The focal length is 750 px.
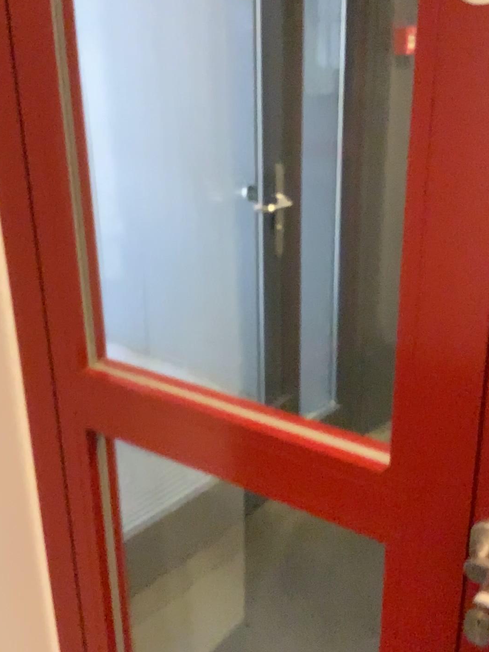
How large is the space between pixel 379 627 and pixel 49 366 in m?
0.58

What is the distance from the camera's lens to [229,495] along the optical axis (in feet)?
6.55

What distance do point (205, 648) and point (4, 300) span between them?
1.29 m

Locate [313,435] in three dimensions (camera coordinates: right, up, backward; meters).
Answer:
(0.08, -0.13, -0.90)

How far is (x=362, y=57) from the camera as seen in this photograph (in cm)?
256

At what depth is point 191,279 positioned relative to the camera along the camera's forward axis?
162 cm

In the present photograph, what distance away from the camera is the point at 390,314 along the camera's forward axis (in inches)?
112

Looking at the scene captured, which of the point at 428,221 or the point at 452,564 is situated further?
the point at 452,564

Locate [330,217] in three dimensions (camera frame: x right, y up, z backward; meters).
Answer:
(0.33, 0.41, -2.82)

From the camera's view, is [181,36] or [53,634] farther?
[181,36]

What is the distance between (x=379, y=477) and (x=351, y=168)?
2055 mm

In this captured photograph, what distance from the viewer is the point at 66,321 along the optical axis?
3.48 ft

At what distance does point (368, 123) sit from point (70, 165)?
6.04 feet

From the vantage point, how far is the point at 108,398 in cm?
106

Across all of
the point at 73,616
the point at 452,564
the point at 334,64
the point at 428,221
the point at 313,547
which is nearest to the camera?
the point at 428,221

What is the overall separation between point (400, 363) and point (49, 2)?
59cm

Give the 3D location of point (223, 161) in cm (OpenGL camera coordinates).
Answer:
(-5, 36, -165)

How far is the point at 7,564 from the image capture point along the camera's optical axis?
4.04 feet

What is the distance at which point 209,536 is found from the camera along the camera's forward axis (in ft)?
6.21

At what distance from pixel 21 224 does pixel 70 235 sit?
0.08m

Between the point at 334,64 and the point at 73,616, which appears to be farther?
the point at 334,64

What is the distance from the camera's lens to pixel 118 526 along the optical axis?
1.27 metres

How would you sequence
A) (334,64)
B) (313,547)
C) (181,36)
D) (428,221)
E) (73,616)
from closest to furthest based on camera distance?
(428,221)
(73,616)
(181,36)
(313,547)
(334,64)
